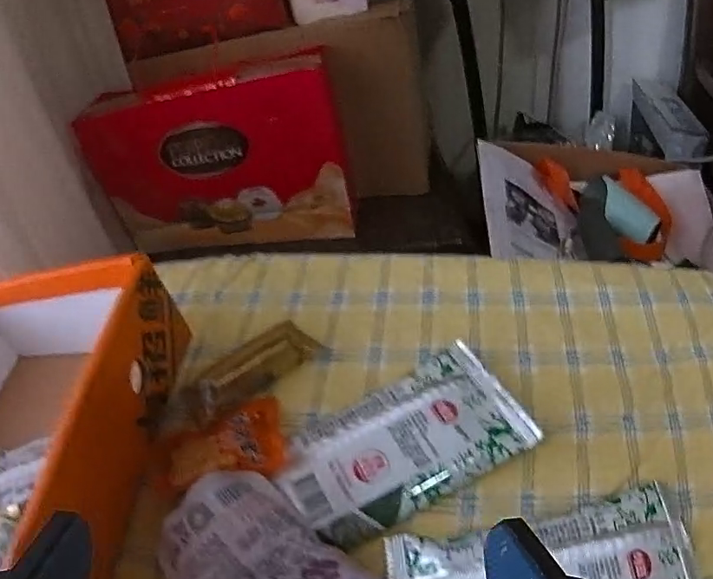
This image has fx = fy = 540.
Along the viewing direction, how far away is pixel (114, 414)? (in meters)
Somewhere near 0.247 m.
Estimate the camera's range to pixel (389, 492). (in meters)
0.237 m or so.
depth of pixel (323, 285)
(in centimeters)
37.1 cm.
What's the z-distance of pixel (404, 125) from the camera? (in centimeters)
About 69.1 cm from the camera.
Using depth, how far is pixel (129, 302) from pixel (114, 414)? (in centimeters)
It comes to 6.3 cm.
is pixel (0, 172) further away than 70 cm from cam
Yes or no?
No
